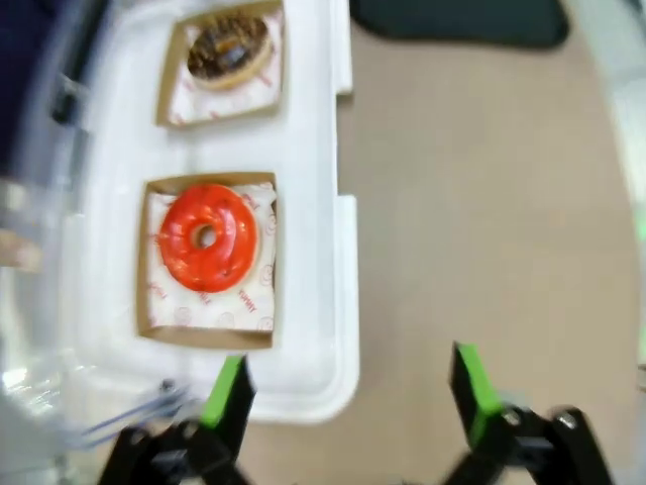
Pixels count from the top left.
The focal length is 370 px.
Q: How much distance separates the camera from pixel column 401, row 83, in centimeters? Reply in plain English.
A: Close to 32.7 centimetres.
Q: For this image, determine the depth of pixel column 105, row 235. (Unit: centimeters) Reply in plain English.
A: Approximately 34.7 centimetres.
Q: What's the depth of pixel column 72, row 70 in this frame, in centimeters? Reply in plain English.
A: Approximately 35.8 centimetres.
Q: Give the depth of pixel column 47, row 230 relative to the camera. (Unit: centimeters) Reply in plain English.
A: Estimated at 32.2 centimetres.
